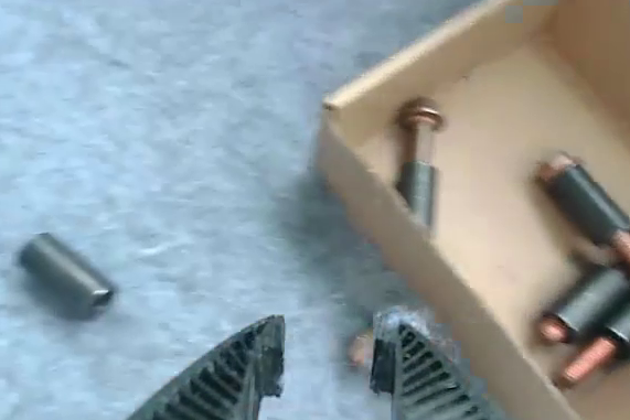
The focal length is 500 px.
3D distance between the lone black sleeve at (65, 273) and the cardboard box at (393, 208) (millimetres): 123
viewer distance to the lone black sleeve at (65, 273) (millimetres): 185
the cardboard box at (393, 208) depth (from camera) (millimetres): 180
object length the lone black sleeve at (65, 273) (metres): 0.04
